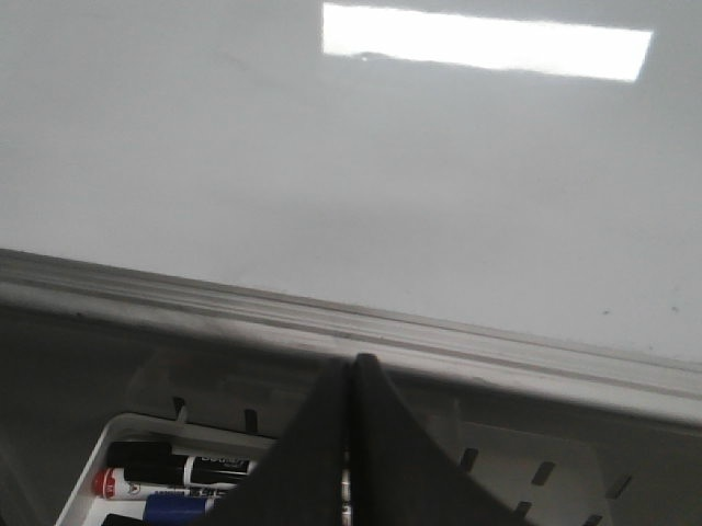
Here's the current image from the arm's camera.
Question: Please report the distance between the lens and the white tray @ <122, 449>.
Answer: about 0.304 m

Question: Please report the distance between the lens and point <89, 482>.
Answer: about 0.284 m

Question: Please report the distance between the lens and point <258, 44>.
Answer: about 0.203 m

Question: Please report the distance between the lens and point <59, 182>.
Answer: about 0.206 m

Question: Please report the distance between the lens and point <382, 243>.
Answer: about 0.193 m

